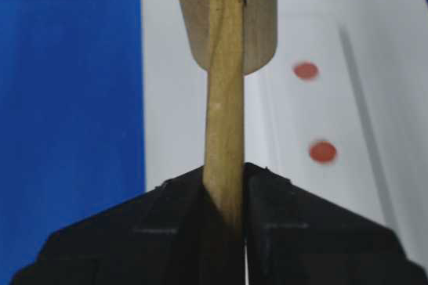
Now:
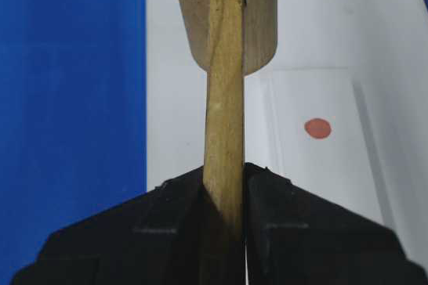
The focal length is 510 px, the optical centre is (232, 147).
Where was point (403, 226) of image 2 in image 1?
[387, 161]
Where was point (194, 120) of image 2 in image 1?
[186, 64]
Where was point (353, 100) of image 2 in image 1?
[339, 44]
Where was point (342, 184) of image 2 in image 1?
[329, 120]
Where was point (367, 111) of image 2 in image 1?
[354, 56]
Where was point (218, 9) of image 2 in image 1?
moved
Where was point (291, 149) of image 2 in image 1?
[279, 90]
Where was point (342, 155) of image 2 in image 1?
[328, 94]
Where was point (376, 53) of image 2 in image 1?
[363, 2]
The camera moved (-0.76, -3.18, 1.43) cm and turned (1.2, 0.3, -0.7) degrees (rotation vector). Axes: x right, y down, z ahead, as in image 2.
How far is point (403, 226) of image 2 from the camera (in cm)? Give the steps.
In image 1: (387, 161)
Lens distortion: small
With the camera's turn undone = (387, 161) rotated by (-1.2, -0.3, 0.7) degrees = (384, 174)
Disparity in y = 174 - 226 = -52 px
Pixels from centre = 174 - 147 = 27 px
Depth = (focal length * move down - pixels from centre * move ahead) / disparity = (510 * (-3.18) - 27 * 1.43) / (-52) = (-1621.8 - 38.61) / (-52) = -1660.41 / (-52) = 31.9 cm
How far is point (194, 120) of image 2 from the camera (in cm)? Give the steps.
In image 1: (186, 64)
Lens distortion: small
With the camera's turn undone = (186, 64) rotated by (-1.2, -0.3, 0.7) degrees = (184, 74)
Disparity in y = 74 - 120 = -46 px
Pixels from centre = 74 - 147 = -73 px
Depth = (focal length * move down - pixels from centre * move ahead) / disparity = (510 * (-3.18) - (-73) * 1.43) / (-46) = (-1621.8 - (-104.39)) / (-46) = -1517.41 / (-46) = 33.0 cm
